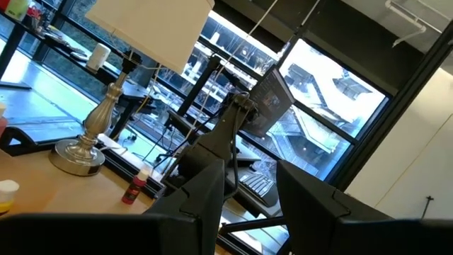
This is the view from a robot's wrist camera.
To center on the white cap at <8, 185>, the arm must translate left.
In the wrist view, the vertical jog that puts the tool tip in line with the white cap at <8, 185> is one hundred thirty-seven millimetres down.
